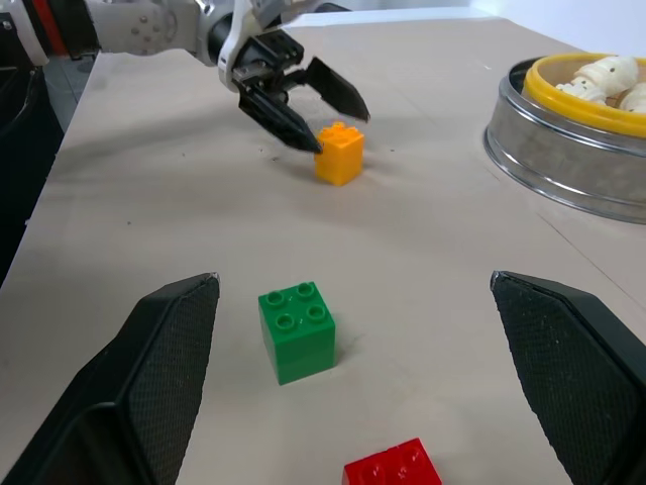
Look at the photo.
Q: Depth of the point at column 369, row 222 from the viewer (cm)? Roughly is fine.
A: 29 centimetres.
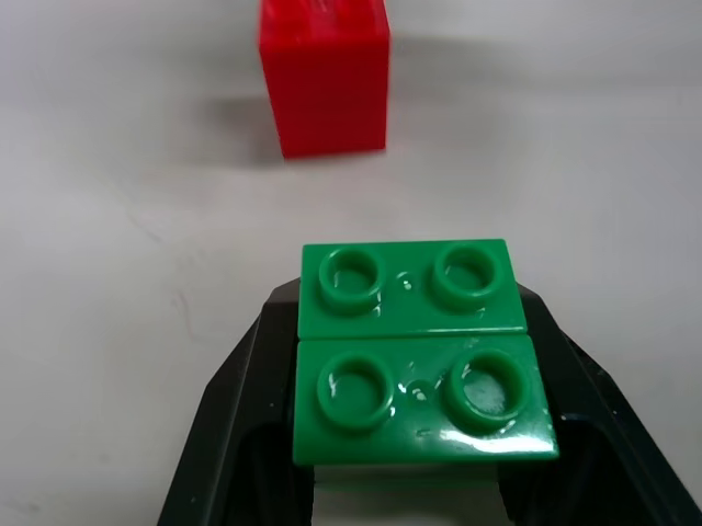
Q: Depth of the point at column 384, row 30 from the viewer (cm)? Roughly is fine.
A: 10 centimetres.
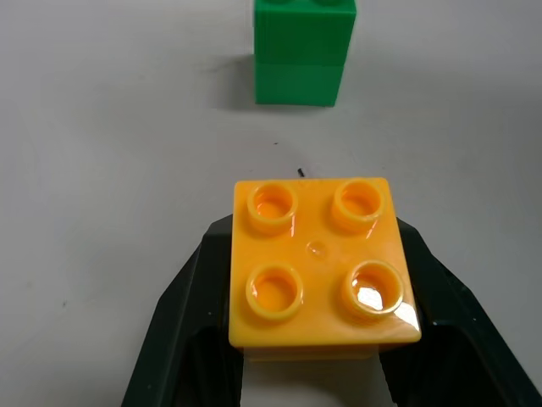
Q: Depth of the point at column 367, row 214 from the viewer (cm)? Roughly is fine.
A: 7 centimetres.
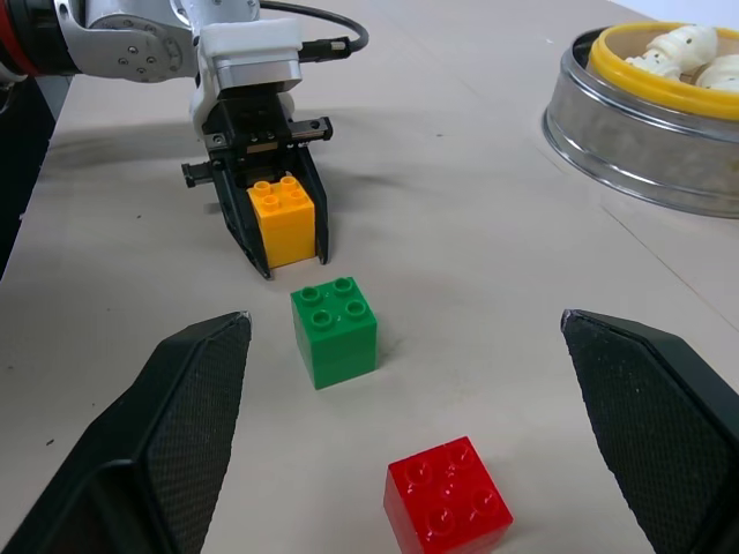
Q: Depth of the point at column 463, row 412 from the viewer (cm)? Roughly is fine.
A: 20 centimetres.
